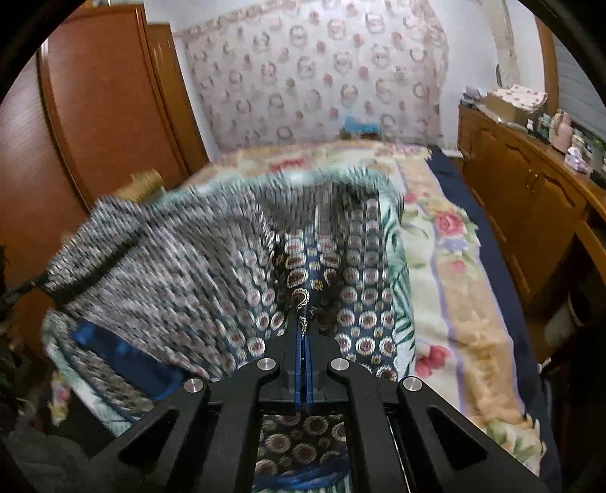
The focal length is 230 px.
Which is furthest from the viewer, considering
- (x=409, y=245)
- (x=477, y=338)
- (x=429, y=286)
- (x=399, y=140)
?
(x=399, y=140)

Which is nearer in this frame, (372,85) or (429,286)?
(429,286)

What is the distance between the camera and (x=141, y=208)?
41.7cm

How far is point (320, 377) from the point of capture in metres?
0.076

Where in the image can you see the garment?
[189, 273]

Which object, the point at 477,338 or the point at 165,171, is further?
the point at 165,171

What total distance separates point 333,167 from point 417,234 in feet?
1.976

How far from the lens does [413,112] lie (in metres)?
1.521

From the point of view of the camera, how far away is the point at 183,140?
1.296 meters

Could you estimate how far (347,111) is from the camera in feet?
5.615

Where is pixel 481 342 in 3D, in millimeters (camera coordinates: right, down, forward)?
(385, 178, 368)

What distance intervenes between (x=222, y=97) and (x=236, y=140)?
0.496 meters

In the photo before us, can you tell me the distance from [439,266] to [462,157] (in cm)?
167.1

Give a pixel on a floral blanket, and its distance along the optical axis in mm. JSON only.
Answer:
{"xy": [446, 266], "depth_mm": 549}

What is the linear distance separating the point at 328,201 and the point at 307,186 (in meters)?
0.060

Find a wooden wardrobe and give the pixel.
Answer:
(105, 113)

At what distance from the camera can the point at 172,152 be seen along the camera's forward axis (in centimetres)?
121.4

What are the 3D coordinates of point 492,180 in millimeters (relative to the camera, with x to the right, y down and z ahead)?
(1276, -523, 1109)

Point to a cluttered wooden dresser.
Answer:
[530, 182]

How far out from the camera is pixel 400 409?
59mm

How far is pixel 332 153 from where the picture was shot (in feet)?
4.020
